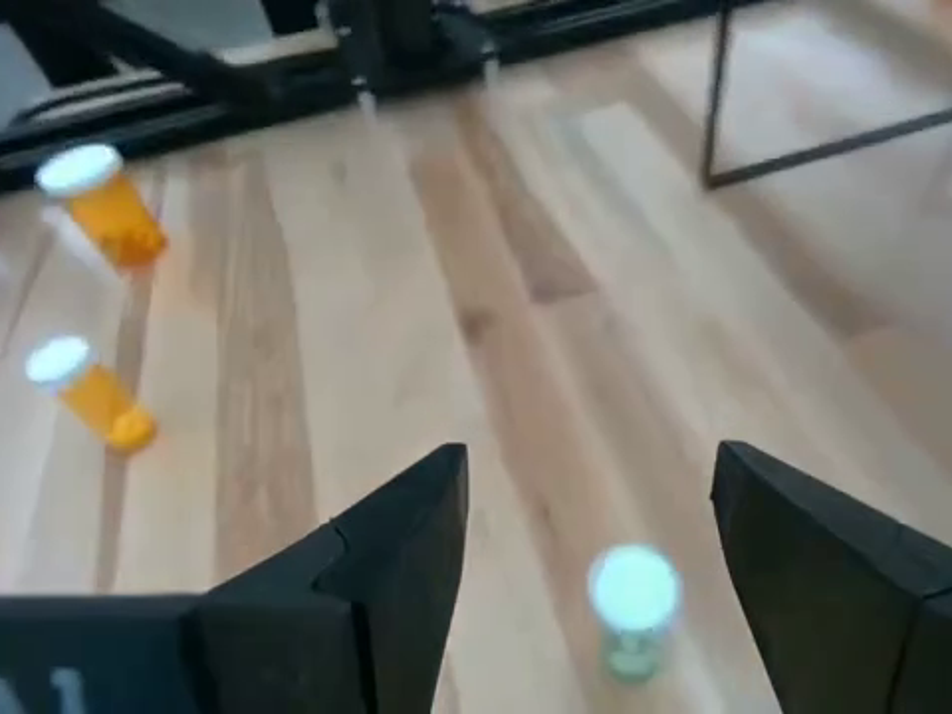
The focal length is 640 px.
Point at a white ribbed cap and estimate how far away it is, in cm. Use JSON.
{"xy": [633, 582], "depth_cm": 19.1}
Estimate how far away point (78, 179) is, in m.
0.379
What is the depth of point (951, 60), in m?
0.484
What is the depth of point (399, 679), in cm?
7.1
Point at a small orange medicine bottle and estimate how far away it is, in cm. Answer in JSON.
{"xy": [60, 365], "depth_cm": 28.3}
